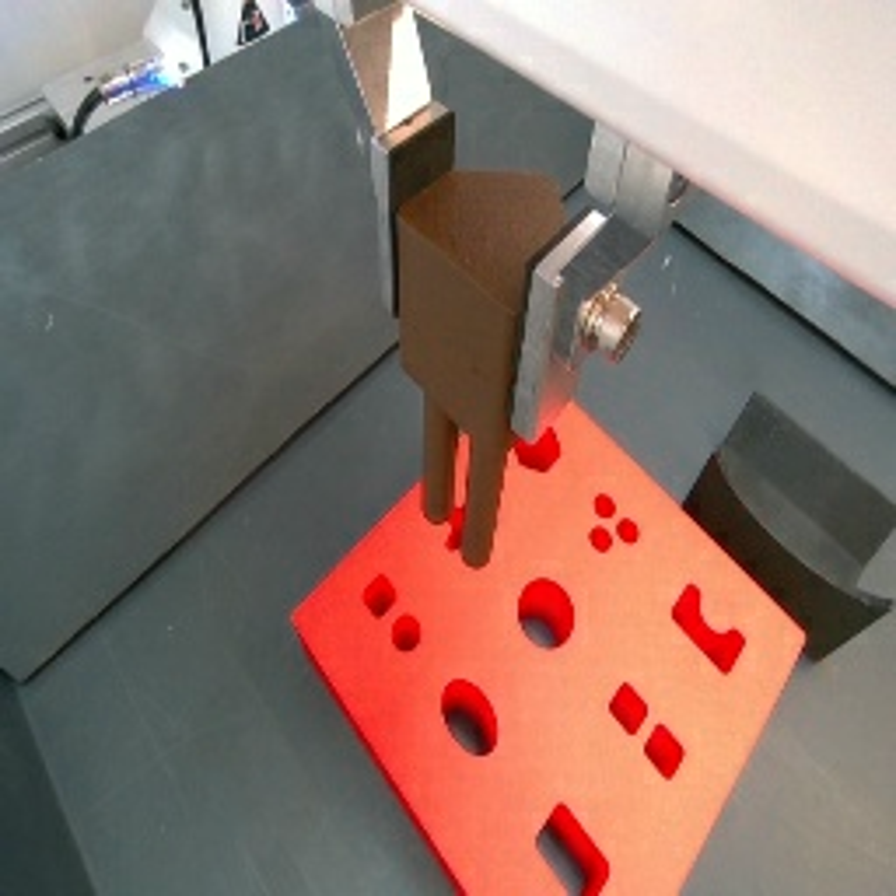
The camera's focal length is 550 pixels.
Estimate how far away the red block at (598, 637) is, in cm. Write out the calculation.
Physical span ≈ 23.3 cm
Edge pixels: (413, 818), (704, 535)
Span in the image = √((704 - 413)² + (818 - 535)²) = 406 px
Depth = focal length · physical span / span in the image = 550 · 23.3 / 406 = 31.6 cm
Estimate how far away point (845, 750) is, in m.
0.360
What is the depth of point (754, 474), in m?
0.443
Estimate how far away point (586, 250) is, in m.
0.106
